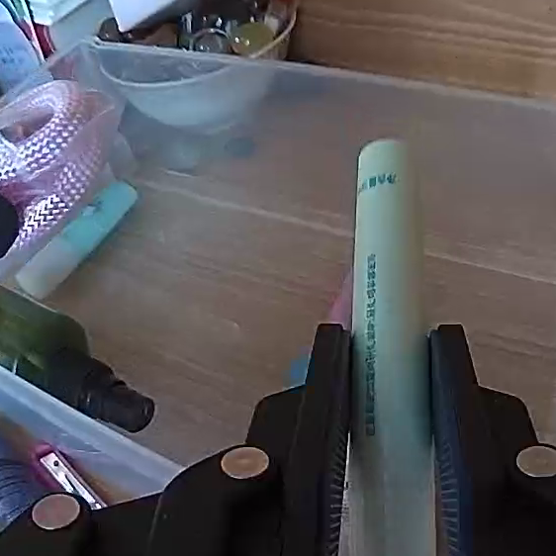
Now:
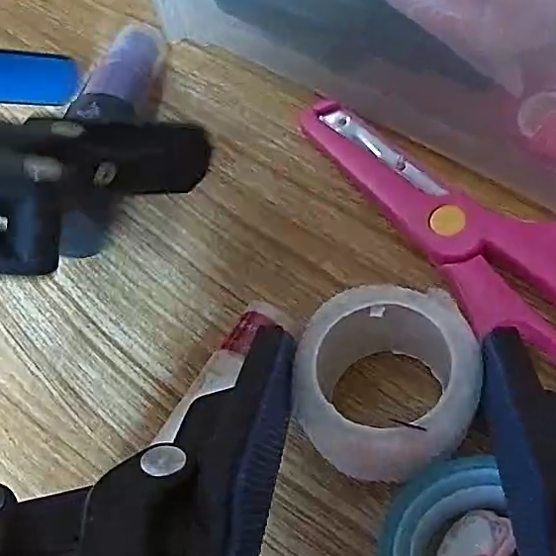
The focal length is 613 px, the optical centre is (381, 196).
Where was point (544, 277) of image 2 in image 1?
out of view
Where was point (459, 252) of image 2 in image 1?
out of view
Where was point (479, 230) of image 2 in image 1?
out of view
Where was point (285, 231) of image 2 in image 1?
out of view
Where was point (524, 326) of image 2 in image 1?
out of view
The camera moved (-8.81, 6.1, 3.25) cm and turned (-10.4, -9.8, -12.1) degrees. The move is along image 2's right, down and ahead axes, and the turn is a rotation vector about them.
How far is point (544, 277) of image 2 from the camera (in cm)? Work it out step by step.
Same point in image 1: out of view, so can't triangulate
Depth by eye ≈ 14.0 cm
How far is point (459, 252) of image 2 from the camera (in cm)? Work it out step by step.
Same point in image 1: out of view, so can't triangulate
Depth by eye ≈ 15.0 cm
